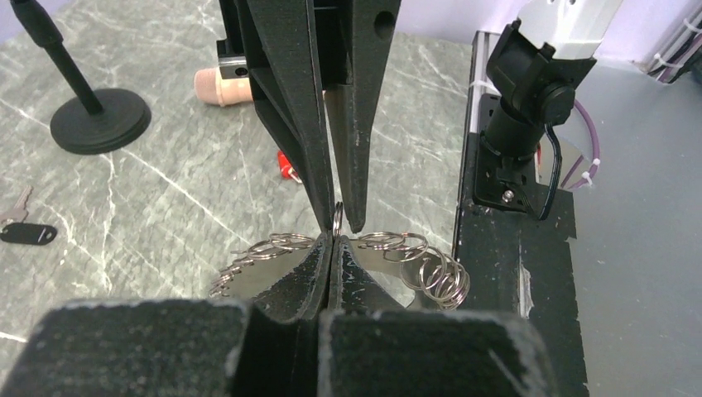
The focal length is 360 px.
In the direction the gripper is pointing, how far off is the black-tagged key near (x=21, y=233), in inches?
4.3 in.
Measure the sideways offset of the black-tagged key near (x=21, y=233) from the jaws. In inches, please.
Left 12.5 in.
